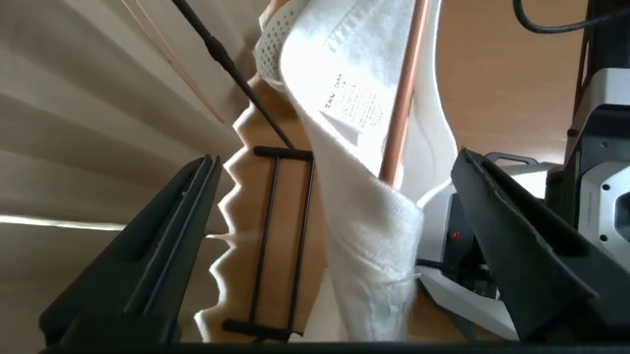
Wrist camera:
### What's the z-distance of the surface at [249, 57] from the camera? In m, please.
Approximately 1.496 meters.

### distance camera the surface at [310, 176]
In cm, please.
The depth is 139.6 centimeters.

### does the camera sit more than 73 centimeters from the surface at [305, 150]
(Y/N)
Y

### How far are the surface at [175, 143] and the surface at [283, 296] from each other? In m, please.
Just about 0.740 meters.

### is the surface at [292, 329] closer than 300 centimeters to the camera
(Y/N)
Y

